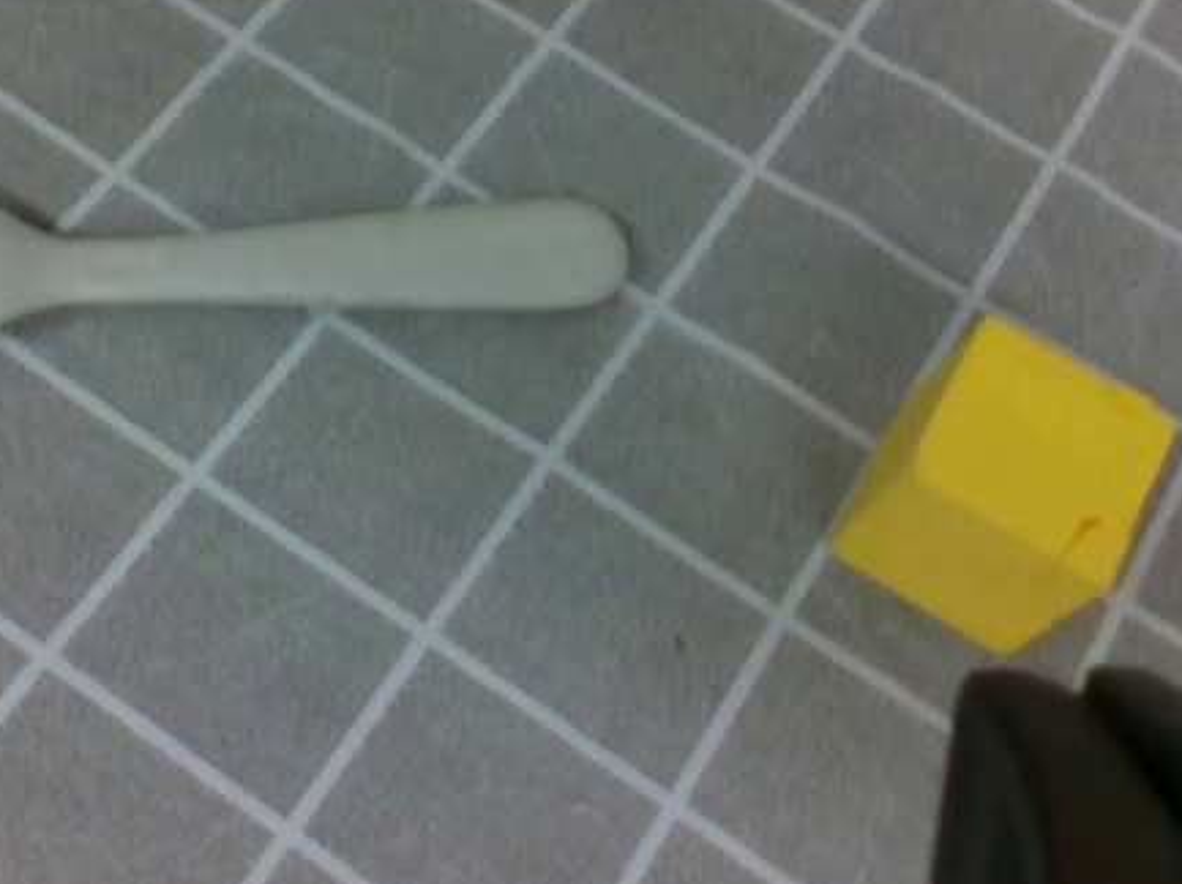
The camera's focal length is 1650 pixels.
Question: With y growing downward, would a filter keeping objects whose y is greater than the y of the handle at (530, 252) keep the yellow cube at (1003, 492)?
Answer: Yes

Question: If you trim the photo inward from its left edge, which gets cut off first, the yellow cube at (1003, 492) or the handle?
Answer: The handle

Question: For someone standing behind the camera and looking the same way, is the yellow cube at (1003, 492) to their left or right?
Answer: Right

